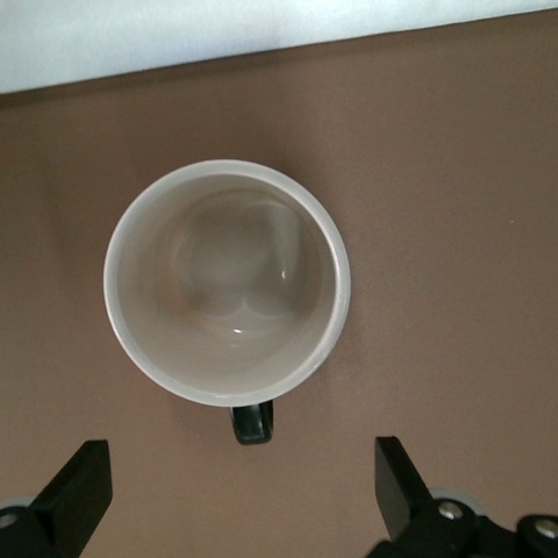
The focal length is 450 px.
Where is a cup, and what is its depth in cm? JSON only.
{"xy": [228, 276], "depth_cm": 25.6}
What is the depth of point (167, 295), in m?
0.251
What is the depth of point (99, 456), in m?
0.140
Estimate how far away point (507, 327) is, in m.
0.257
